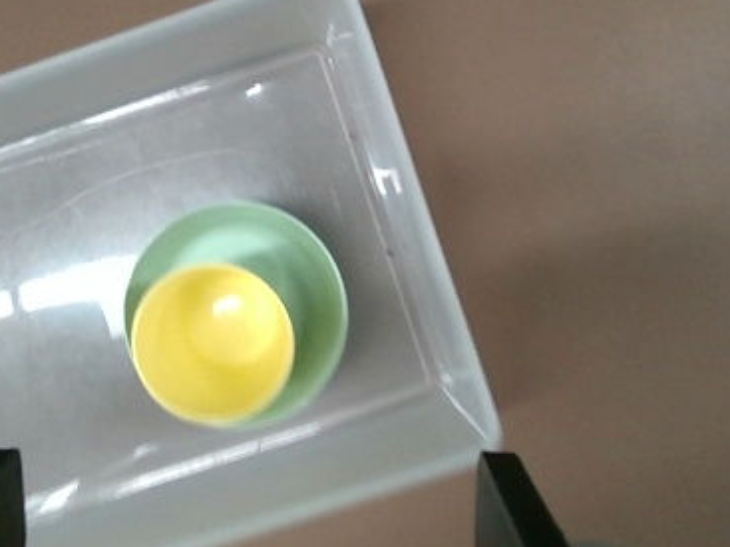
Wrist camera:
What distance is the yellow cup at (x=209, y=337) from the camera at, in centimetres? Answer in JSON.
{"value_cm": 37.9}

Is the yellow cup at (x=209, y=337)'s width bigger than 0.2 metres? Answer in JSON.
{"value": false}

